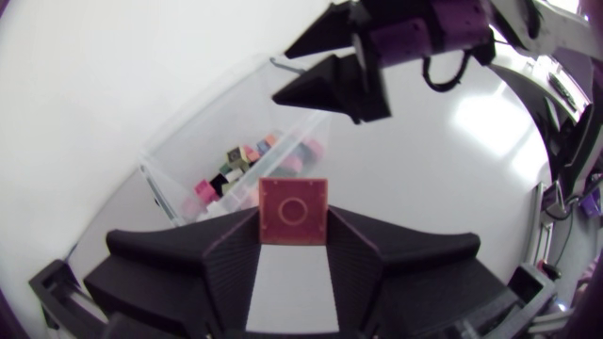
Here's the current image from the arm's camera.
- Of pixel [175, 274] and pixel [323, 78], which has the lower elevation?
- Pixel [323, 78] is lower.
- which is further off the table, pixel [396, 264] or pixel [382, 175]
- Pixel [396, 264] is higher.
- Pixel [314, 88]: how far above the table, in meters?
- It's 0.238 m up.
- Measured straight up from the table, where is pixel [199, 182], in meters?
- It's 0.044 m up.
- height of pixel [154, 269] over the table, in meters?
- It's 0.310 m up.
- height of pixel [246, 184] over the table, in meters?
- It's 0.171 m up.
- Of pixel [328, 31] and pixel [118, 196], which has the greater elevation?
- Pixel [328, 31] is higher.
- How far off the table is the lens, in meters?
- The camera is at 0.352 m.
